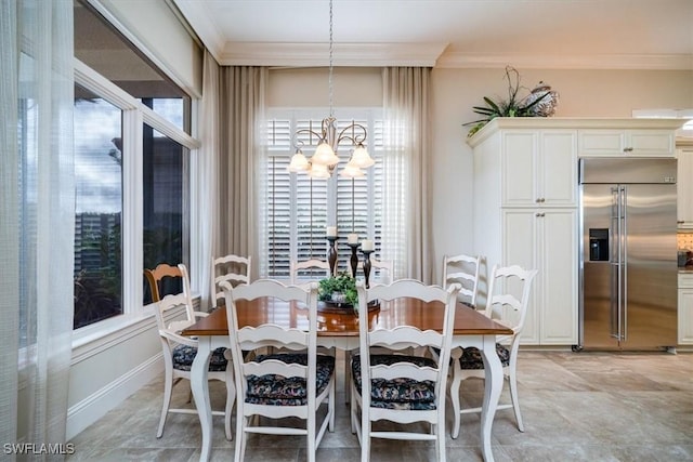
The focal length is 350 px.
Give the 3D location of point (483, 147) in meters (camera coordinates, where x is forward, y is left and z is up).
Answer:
(3.79, -1.49, 0.91)

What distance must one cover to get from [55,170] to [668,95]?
19.2 ft

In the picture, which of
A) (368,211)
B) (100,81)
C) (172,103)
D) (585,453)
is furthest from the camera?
(368,211)

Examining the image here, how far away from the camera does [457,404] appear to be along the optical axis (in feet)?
6.78

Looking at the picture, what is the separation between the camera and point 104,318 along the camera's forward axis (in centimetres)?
244

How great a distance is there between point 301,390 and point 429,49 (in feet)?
11.9

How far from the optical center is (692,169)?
12.2ft

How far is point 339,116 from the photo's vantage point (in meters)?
4.01

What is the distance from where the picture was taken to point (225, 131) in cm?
386

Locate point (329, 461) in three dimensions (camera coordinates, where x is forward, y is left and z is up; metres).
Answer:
(1.83, 0.09, -1.21)

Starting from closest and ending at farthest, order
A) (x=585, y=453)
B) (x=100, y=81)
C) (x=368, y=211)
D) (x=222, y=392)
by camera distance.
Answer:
(x=585, y=453), (x=100, y=81), (x=222, y=392), (x=368, y=211)

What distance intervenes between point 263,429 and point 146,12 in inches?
119

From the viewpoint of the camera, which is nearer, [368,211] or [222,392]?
[222,392]

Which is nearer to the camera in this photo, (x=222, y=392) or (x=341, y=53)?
(x=222, y=392)

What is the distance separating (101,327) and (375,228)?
2.65 metres

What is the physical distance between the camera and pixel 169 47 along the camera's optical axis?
3010 mm

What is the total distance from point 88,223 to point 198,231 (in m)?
1.35

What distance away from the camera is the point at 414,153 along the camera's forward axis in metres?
3.86

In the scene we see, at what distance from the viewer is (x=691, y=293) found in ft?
11.6

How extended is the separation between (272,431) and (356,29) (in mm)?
3528

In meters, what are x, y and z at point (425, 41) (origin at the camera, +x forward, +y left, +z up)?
(3.70, -0.84, 2.02)

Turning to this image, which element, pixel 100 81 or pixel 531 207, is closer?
pixel 100 81

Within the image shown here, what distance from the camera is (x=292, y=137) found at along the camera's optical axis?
397 cm
